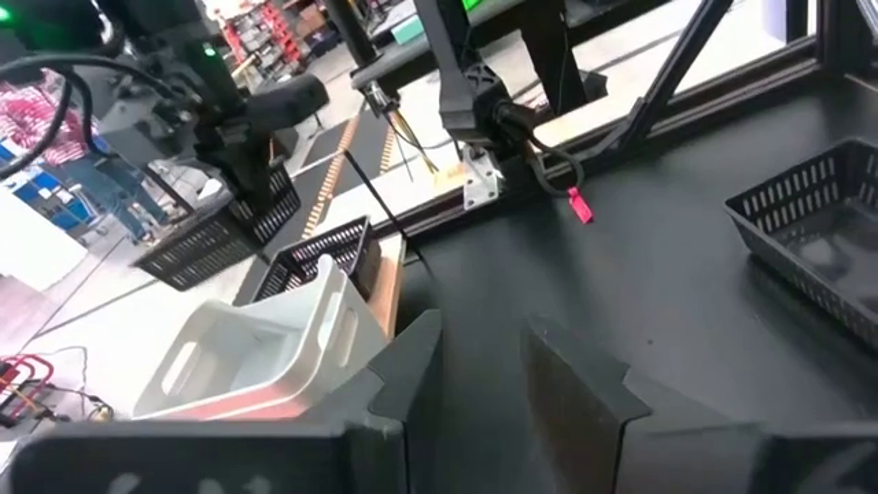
- Which way is the black basket located at [805, 217] from the fingertips, left or right, and how far, in cm? Digits only. Count right as positive.
= 29.3
- Is the small red tag at a distance of less than 27 centimeters from the tips of the gripper fingers?
= No.
- Which way, and how far, should the hand shift sideways to be centered on the white basket located at [261, 357], in cm? Digits only. Use signs: + is right.
= -20.8
- Figure out if the end effector must move up or down in its own image frame to point at the white basket located at [261, 357].
= down
- Would moving the gripper 20 centimeters in its pointing direction leave it still before the white basket located at [261, 357]?
= Yes.
- how much further does the gripper need to advance to be level with the black basket located at [805, 217]
I need it in cm. Digits only.
= 26.0
